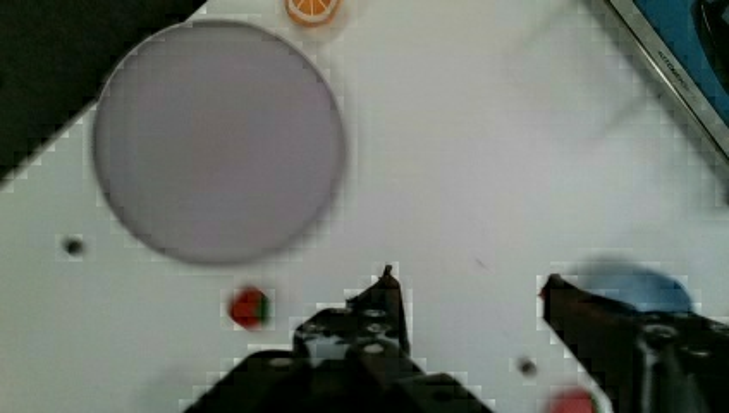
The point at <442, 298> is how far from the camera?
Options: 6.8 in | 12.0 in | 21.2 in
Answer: 21.2 in
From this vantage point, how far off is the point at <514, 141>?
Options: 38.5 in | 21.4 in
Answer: 21.4 in
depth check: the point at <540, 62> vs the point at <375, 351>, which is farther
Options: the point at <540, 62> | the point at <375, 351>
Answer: the point at <540, 62>
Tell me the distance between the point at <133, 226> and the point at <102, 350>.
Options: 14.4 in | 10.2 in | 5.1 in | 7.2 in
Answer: 5.1 in
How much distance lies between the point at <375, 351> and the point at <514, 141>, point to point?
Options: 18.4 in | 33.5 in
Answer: 18.4 in
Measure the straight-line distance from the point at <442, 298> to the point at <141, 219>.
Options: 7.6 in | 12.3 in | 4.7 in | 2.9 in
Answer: 12.3 in
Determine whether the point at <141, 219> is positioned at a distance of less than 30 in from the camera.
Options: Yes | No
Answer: Yes
